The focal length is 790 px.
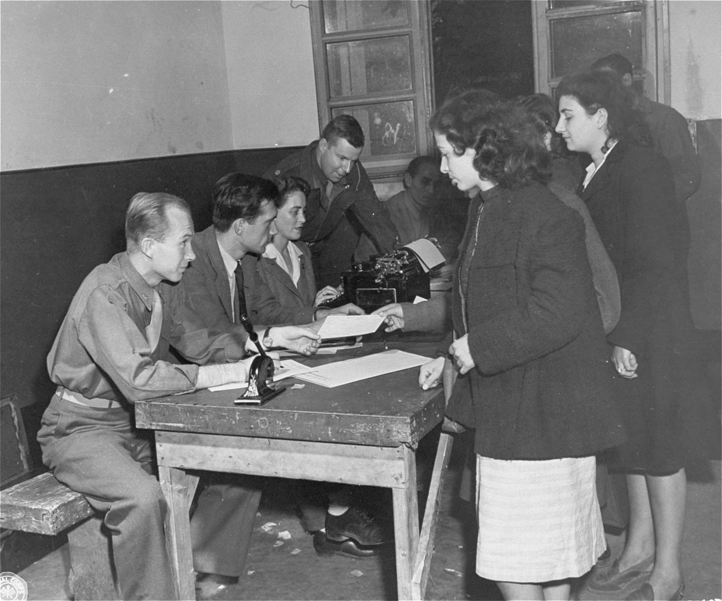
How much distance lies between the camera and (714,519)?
347 centimetres

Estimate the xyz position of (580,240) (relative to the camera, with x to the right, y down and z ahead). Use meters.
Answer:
(0.53, -0.15, 1.92)

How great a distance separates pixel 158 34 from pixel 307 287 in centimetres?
194

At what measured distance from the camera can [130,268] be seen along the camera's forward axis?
8.58 feet

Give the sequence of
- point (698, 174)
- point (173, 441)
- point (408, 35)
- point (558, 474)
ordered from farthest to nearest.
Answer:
point (408, 35), point (698, 174), point (173, 441), point (558, 474)

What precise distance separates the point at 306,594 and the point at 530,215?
1.83m

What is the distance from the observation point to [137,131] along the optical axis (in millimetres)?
4555

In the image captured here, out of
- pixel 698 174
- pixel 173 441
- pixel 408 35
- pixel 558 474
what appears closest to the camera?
pixel 558 474

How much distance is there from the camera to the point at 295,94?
237 inches

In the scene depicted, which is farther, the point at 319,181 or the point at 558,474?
the point at 319,181

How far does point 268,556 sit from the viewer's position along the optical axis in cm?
335

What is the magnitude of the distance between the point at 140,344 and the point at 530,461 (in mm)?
1247

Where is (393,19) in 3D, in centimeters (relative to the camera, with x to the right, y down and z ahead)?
(24, -202, 570)

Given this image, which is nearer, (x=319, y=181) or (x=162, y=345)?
(x=162, y=345)

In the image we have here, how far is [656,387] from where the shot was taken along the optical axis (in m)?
2.59

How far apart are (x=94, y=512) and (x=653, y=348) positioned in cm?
191

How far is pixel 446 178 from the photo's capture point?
548 cm

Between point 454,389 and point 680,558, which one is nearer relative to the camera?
point 454,389

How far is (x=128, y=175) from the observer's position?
14.5 ft

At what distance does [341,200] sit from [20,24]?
6.26ft

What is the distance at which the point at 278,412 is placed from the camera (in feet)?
7.22

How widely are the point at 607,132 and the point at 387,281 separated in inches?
43.2

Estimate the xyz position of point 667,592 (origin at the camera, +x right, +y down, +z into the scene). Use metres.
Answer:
(1.03, 0.98, 2.66)
